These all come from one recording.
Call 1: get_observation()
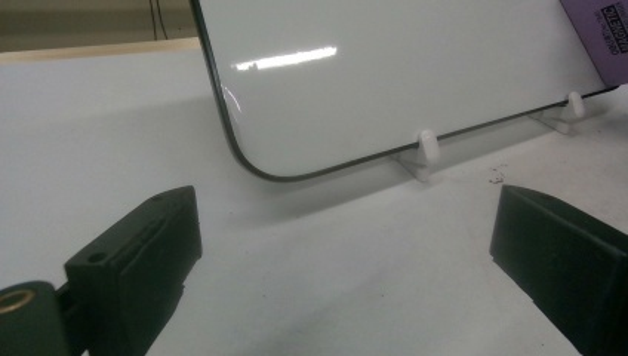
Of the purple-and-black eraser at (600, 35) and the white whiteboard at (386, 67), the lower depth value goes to the white whiteboard.
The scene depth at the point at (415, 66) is 8.3 in.
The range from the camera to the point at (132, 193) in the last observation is 7.8 in.
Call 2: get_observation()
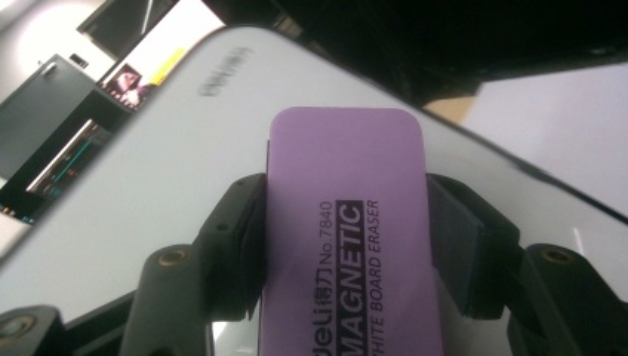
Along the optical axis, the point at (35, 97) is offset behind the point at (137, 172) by 100.3 in.
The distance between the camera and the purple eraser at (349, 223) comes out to 3.5 in.
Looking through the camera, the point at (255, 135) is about 5.3 in away.
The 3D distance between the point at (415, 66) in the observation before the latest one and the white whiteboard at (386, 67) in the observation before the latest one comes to 0.9 in.
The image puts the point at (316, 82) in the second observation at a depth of 5.5 in.
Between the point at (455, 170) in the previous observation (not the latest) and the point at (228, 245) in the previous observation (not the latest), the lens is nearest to the point at (228, 245) in the previous observation (not the latest).
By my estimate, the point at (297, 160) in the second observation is 3.7 in from the camera.
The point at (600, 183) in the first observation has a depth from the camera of 9.5 in.
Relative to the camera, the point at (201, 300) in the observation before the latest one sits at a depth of 6.0 in.
